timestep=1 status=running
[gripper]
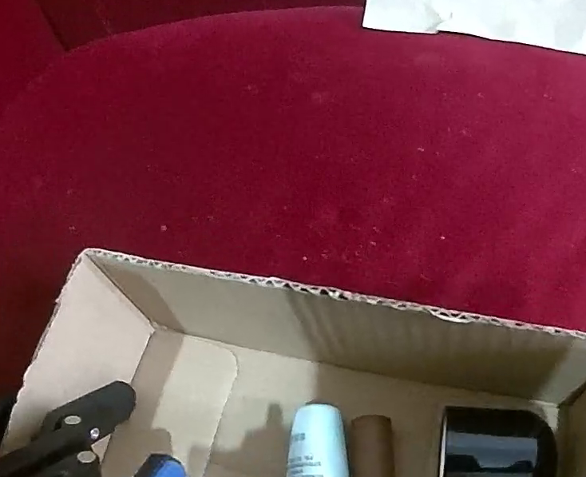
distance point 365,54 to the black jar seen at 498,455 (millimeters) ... 274
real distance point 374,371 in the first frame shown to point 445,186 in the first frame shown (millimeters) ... 107
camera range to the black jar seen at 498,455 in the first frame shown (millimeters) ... 144
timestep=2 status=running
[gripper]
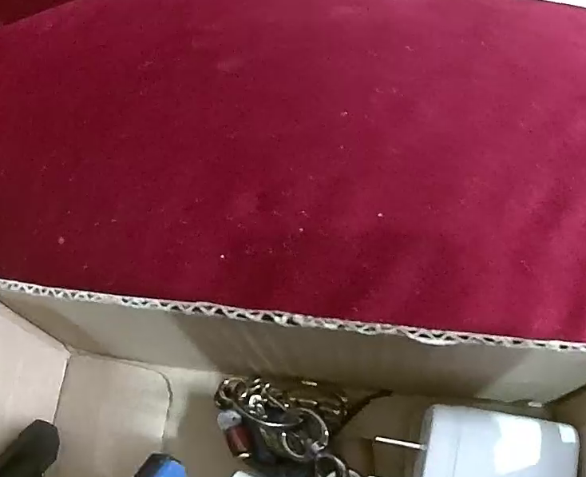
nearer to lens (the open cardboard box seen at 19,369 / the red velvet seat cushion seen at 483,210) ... open cardboard box
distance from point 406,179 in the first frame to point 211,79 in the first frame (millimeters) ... 179
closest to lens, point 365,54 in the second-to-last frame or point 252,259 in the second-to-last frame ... point 252,259 in the second-to-last frame
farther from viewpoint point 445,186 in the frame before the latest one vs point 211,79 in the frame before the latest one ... point 211,79 in the frame before the latest one
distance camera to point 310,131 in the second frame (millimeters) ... 231
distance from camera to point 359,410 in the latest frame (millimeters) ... 165
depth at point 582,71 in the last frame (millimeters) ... 229
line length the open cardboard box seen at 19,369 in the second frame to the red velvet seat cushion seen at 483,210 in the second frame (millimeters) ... 200
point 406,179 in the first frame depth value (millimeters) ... 255
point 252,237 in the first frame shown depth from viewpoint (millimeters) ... 258
